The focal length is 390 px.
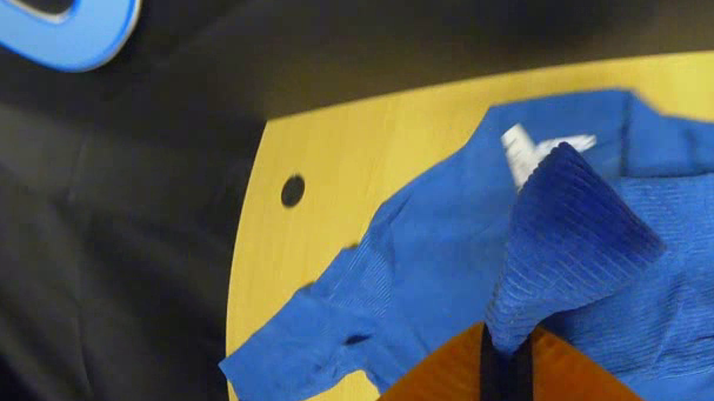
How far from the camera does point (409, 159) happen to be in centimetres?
45.3

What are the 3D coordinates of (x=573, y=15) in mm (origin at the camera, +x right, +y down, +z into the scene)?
(164, -172, 234)

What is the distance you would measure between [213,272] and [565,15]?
2.835 ft

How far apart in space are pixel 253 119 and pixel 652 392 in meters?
0.70

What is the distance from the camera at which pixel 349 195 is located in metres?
0.51

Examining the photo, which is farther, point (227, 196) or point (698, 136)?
point (227, 196)

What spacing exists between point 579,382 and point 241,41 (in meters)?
0.40

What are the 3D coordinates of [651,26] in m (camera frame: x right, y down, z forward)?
(0.240, -0.173, 0.217)

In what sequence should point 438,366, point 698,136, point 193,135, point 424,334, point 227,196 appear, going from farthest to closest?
point 227,196
point 193,135
point 424,334
point 698,136
point 438,366

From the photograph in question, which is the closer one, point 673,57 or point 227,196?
point 673,57

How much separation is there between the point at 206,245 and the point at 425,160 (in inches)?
25.74

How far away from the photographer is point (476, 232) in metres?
0.36

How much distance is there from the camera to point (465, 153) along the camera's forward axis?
394mm

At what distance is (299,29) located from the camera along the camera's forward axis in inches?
12.49

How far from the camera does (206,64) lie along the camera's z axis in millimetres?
396

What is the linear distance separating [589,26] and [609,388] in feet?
1.04

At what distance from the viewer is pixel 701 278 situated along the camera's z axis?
190mm

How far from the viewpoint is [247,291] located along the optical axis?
0.62 meters

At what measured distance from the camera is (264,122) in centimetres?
68.0

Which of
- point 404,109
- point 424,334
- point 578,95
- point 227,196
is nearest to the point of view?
point 578,95

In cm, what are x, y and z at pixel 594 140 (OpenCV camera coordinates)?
(21.8, -6.2, 29.5)

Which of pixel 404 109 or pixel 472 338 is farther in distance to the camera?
pixel 404 109

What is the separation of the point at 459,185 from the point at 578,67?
19.7 cm
